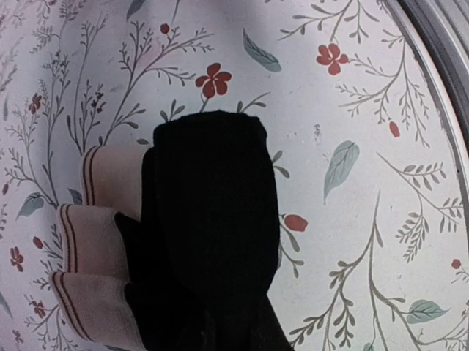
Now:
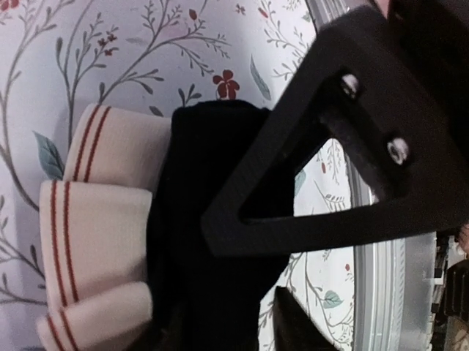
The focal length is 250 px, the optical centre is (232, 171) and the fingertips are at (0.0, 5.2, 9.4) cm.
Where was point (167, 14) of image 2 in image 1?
[139, 46]
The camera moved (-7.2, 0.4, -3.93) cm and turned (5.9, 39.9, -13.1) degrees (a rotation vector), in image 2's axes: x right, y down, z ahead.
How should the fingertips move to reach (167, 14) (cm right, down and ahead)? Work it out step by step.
Same point in image 1: (139, 46)
Lens distortion: large, but it has little effect on this depth
Without the rotation = (139, 46) rotated by (-5.9, -39.9, 13.1) degrees = (-107, -55)
Shift in x = -107 - 167 = -274 px
Pixels from centre = -107 - 232 = -339 px
Depth = (focal length * move right - pixels from centre * move ahead) / shift = (250 * (-7.2) - (-339) * (-3.93)) / (-274) = (-1800 - 1332.27) / (-274) = -3132.27 / (-274) = 11.4 cm
Right of the camera ~ -3.5 cm
Down from the camera ~ -8.5 cm
From the fingertips = (right, down, depth) - fingertips = (-3.5, -8.5, 11.4) - (0.0, 5.2, 9.4) = (-3.5, -13.7, 2.0) cm
Between the fingers? no
